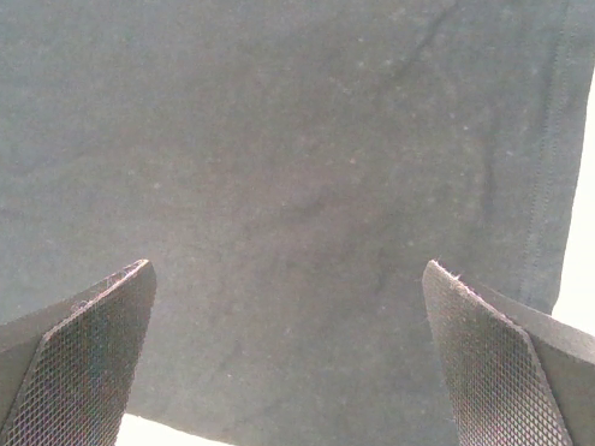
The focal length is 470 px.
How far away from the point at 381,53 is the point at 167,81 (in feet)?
0.426

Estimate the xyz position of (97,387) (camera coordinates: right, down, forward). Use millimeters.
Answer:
(-45, 37, 106)

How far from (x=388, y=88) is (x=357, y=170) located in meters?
0.048

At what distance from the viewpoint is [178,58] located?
0.932 feet

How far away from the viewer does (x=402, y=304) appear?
0.880 feet

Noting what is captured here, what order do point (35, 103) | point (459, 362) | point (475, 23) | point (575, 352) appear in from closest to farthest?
point (575, 352) → point (459, 362) → point (475, 23) → point (35, 103)

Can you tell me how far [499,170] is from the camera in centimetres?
25.0

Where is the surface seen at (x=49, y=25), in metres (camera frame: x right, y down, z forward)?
(-0.163, -0.129, 0.302)

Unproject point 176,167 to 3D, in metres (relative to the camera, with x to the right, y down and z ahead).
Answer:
(-0.075, -0.034, 0.291)

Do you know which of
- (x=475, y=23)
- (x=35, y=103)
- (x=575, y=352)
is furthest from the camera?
(x=35, y=103)

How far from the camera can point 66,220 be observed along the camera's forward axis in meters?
0.313

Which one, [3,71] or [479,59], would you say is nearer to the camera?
[479,59]

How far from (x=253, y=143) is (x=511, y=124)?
0.467ft

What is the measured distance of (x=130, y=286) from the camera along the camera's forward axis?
12.7cm

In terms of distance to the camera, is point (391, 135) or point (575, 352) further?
point (391, 135)

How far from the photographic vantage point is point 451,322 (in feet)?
0.407

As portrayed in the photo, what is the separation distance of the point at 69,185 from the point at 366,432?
0.801 feet

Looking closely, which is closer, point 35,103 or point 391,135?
point 391,135

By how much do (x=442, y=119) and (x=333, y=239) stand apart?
89 mm

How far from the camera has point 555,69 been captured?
0.238 meters

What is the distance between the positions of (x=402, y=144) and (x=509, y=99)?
2.33 inches

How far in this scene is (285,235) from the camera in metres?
0.280

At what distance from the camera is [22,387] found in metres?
0.077
